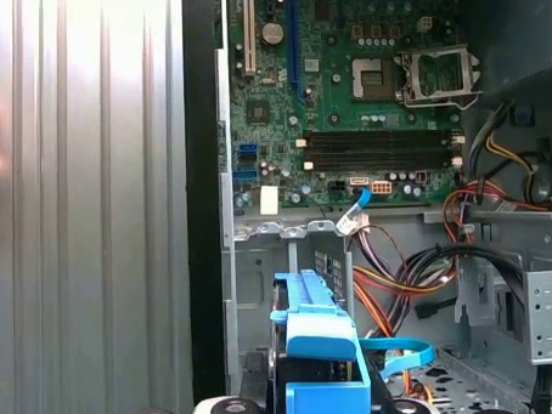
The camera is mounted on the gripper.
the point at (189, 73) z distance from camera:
28 centimetres.
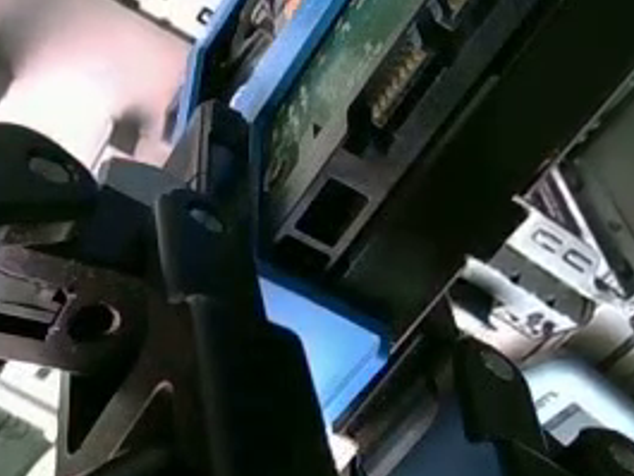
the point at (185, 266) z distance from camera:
11 centimetres.
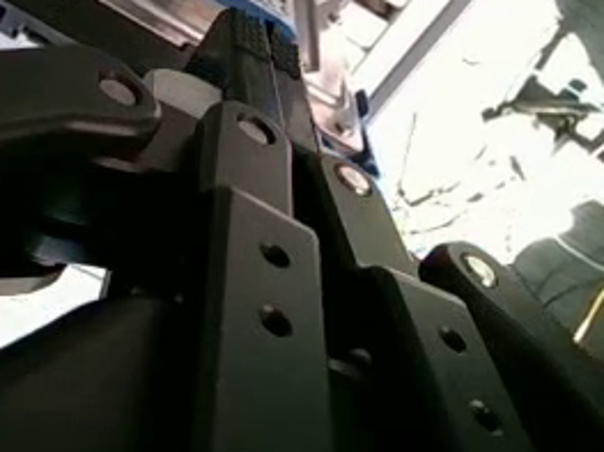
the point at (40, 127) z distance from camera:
10 centimetres.
